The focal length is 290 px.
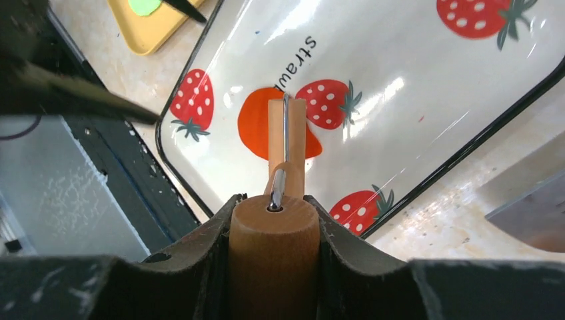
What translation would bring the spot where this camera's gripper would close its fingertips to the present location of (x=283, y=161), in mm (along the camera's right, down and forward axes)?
(5, -21, 72)

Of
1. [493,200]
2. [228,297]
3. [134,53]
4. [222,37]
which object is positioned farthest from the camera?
[134,53]

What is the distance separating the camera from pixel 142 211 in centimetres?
43.3

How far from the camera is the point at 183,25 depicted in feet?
1.12

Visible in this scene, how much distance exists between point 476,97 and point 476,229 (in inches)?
4.27

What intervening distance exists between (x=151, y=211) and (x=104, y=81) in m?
0.21

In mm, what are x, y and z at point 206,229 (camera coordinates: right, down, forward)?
(-26, 23, 97)

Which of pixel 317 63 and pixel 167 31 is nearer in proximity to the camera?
pixel 317 63

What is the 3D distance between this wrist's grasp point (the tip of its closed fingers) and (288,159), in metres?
0.08

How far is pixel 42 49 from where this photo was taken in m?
0.44

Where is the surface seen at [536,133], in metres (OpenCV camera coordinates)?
(0.185, -0.021, 0.208)

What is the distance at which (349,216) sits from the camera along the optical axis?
28.5 cm

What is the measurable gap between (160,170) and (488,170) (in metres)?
0.38

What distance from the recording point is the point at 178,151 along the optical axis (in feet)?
1.25

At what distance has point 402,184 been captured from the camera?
25.7cm

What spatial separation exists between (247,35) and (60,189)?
48.1 cm

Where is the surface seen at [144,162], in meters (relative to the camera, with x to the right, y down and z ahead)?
(-0.200, 0.001, 0.415)

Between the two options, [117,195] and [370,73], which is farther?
[117,195]

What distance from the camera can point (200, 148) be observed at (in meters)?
0.36

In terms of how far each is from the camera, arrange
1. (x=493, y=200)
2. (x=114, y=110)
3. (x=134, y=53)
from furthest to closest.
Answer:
(x=134, y=53)
(x=493, y=200)
(x=114, y=110)

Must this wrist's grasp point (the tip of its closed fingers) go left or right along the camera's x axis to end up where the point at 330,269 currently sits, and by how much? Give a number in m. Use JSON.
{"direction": "right", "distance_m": 0.018}

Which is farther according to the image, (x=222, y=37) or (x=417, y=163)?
(x=222, y=37)

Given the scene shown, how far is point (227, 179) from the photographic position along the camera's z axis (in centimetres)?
34.8

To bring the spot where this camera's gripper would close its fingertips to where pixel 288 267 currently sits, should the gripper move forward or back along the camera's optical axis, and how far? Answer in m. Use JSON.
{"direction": "back", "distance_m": 0.058}

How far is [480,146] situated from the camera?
0.739 ft

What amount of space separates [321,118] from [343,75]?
4.4 cm

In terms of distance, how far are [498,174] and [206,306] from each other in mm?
243
